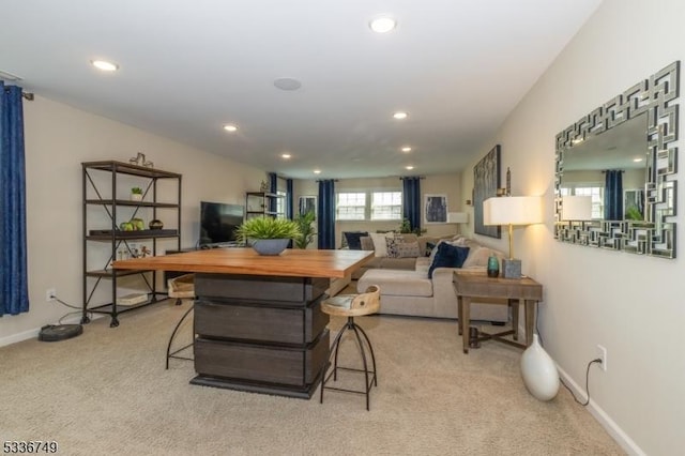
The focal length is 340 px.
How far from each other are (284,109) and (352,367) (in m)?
2.69

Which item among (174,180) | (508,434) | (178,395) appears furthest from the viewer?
(174,180)

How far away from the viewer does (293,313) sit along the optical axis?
2195 millimetres

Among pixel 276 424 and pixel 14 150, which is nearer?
pixel 276 424

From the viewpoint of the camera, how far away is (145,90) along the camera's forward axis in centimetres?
312

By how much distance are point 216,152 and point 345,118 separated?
2.96 m

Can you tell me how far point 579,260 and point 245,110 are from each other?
3362 millimetres

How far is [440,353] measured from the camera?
9.68 feet

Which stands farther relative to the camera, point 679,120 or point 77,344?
point 77,344

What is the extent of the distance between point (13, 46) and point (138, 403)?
2627 millimetres

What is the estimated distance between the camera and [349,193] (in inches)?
366

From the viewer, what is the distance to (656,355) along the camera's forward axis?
4.90ft

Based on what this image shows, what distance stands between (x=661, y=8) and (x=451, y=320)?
3.20m

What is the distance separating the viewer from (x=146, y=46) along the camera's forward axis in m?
2.36

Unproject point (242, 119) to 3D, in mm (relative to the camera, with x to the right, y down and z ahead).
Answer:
(-1189, -1290, 3998)

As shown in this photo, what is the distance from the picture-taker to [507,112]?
3725 millimetres

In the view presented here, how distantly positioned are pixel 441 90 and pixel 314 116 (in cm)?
146

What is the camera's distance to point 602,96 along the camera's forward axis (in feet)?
6.30

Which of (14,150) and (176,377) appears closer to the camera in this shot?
(176,377)

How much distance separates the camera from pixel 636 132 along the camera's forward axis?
1.61 m

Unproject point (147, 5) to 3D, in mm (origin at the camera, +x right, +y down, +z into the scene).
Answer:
(-1117, -1270, 1925)

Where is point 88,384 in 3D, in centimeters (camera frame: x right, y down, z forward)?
(-178, 110, 235)

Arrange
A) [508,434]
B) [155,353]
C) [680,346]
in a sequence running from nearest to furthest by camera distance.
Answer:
[680,346] < [508,434] < [155,353]
